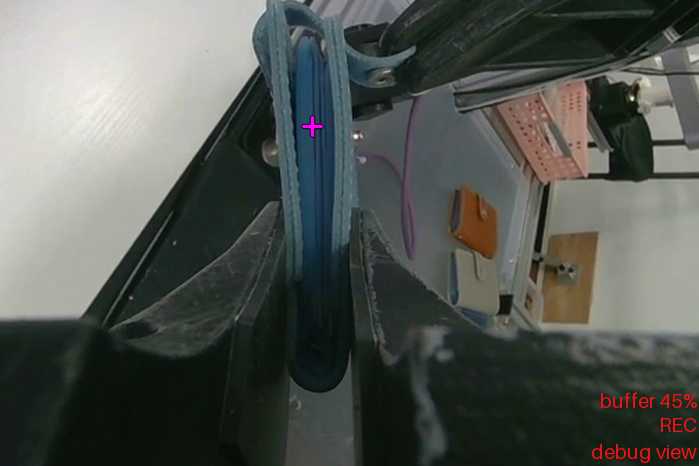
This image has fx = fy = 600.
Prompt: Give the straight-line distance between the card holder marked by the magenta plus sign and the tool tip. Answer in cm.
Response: 3.7 cm

